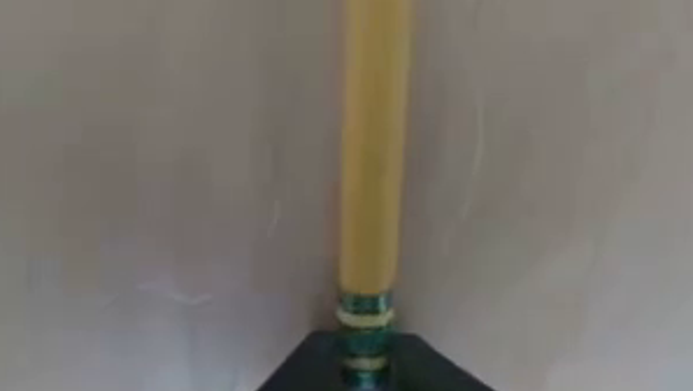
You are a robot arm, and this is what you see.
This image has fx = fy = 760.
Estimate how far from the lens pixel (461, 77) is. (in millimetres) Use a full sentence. The z-distance from the camera to pixel (461, 77) is 93 mm.
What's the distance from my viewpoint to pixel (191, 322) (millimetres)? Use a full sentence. The photo places pixel (191, 322) at a depth of 101 mm.
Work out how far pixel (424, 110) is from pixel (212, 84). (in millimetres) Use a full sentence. Pixel (212, 84) lies at a distance from pixel (424, 110) of about 26 mm.
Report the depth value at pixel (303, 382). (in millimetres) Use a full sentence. Along the camera's viewing axis, pixel (303, 382) is 86 mm out.
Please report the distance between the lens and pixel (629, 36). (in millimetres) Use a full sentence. Along the camera's viewing axis, pixel (629, 36) is 93 mm out.
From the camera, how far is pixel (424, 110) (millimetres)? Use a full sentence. Pixel (424, 110) sits 94 mm from the camera.
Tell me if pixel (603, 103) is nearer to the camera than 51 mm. No
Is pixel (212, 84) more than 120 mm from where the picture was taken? No
